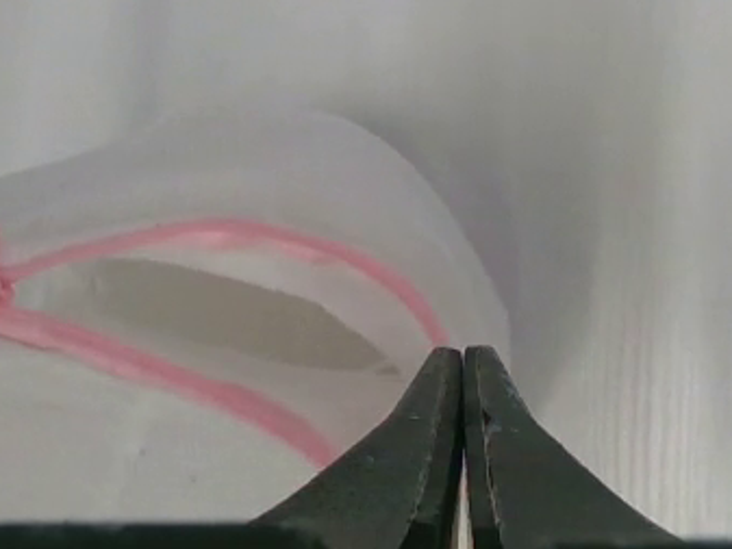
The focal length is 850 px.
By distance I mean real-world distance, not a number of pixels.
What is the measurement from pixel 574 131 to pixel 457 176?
1.87 inches

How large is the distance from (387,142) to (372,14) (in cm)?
5.3

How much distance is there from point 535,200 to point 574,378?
0.212ft

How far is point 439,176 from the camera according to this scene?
12.62 inches

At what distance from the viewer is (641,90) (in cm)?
28.4

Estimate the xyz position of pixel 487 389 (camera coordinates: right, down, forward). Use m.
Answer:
(0.017, 0.016, 0.121)

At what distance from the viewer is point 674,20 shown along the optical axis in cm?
27.9

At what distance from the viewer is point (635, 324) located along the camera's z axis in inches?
11.09

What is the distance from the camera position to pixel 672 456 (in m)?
0.274

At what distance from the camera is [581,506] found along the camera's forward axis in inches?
3.17

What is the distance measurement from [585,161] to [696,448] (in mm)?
105

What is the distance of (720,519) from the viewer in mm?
265

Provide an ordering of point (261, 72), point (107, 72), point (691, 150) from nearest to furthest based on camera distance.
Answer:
point (691, 150), point (261, 72), point (107, 72)

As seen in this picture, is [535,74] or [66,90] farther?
[66,90]

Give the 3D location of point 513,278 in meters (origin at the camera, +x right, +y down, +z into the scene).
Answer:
(0.053, 0.001, 0.304)

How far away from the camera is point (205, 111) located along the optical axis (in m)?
0.376

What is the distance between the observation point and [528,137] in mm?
303

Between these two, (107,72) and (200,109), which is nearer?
(200,109)

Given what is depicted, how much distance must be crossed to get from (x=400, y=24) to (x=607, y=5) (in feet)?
0.270

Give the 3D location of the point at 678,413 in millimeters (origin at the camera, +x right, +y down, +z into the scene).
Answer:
(104, 46, 274)

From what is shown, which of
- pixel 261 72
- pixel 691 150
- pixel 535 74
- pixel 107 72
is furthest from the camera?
pixel 107 72

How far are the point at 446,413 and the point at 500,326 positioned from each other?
19.7 centimetres

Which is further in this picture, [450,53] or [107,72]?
[107,72]
